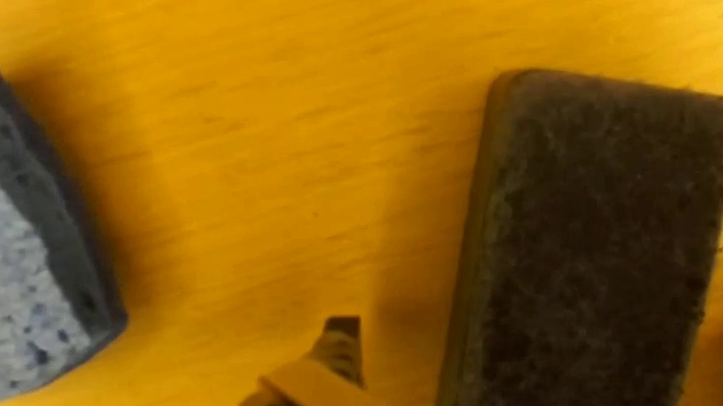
Q: From the camera's point of view, how much farther is point (356, 145) than the dark grey felt block at (604, 259)?
[A] 57 mm [B] 26 mm
A: B
Q: Based on this photo, what's the distance between point (392, 253) and the dark grey felt block at (604, 259)?
[A] 19 mm [B] 86 mm [C] 53 mm [D] 32 mm
A: C
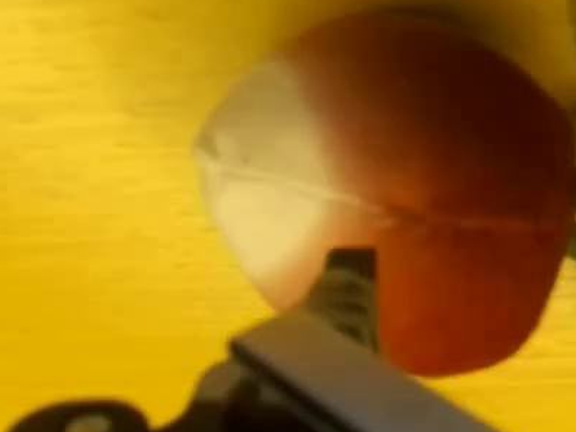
Q: Based on this photo, what's the distance between the red-and-white plush vegetable at (445, 153) and point (476, 98) in mm? No need to be exact.
A: 14 mm.
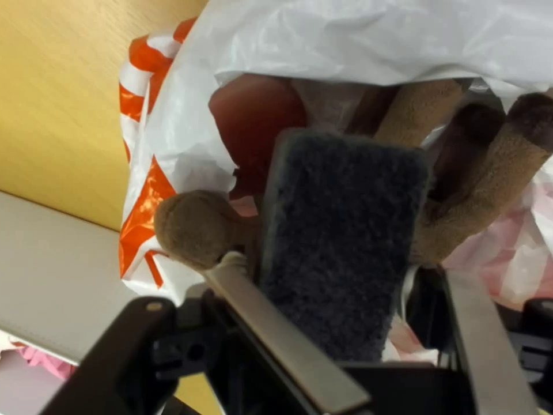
Q: Based on this photo, what's the distance between the dark grey spongy block at (347, 230) and point (464, 310)?
[A] 40 mm [B] 26 mm
A: A
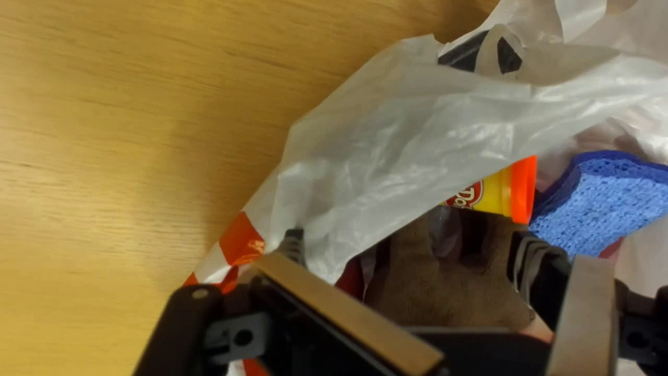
Q: Based on this photo, what's the distance between the brown plush animal at (449, 284) and point (294, 195)?
[A] 114 mm [B] 60 mm
A: A
